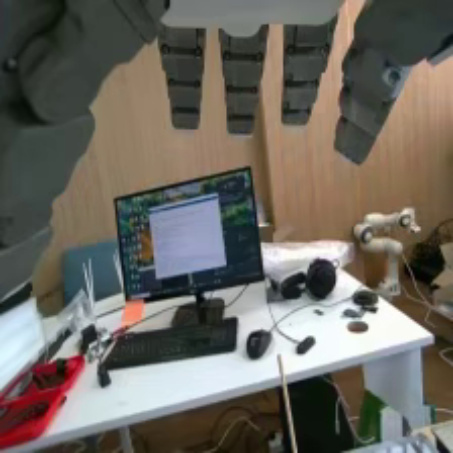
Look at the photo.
Operator: To stack the monitor on top of the mouse, which way across the picture must the monitor be moved, right or left?
Robot: right
Operator: If this photo were mirrored left-to-right, would the monitor then appear to the right of the mouse?
Robot: yes
